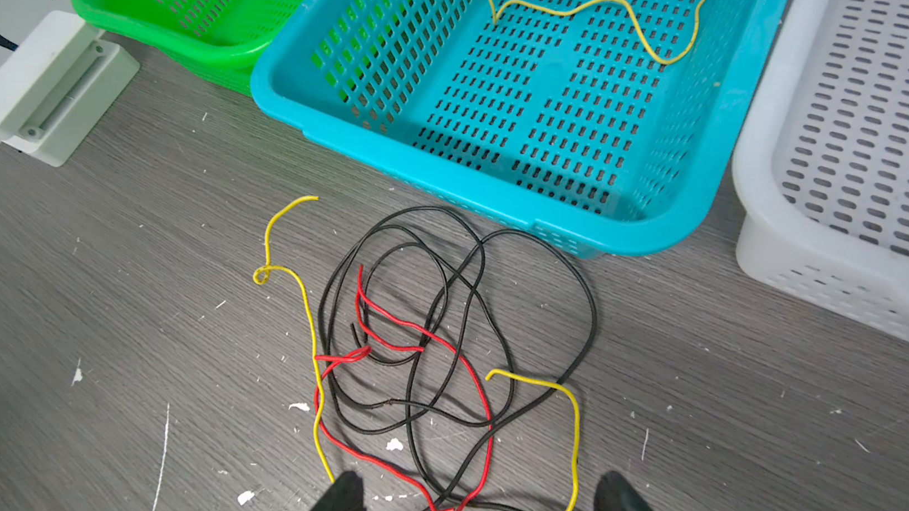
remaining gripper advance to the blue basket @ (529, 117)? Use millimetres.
Around 258 mm.

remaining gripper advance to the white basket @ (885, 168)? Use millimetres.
Around 181 mm.

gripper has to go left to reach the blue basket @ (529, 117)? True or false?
False.

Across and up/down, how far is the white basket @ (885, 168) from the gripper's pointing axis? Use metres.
Right: 0.253 m and up: 0.038 m.

